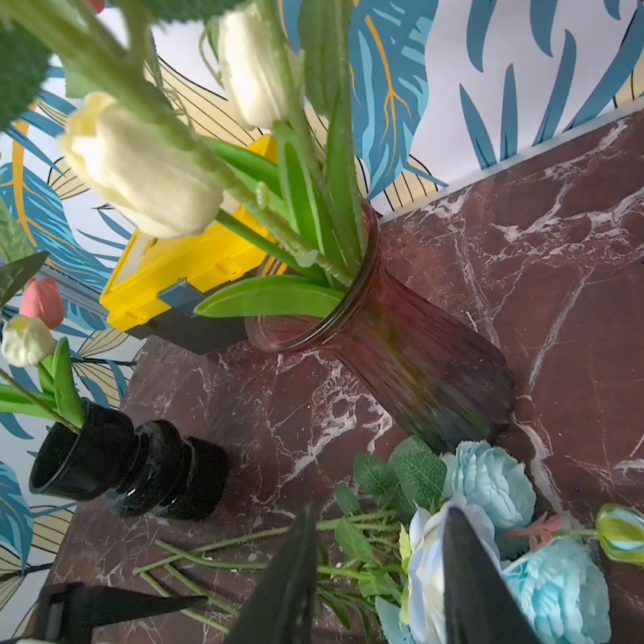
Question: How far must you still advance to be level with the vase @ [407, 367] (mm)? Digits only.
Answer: 151

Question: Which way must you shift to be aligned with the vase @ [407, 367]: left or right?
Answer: right

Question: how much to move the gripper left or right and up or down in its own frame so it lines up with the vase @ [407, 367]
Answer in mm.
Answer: right: 19, down: 65

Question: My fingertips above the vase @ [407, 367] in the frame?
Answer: no

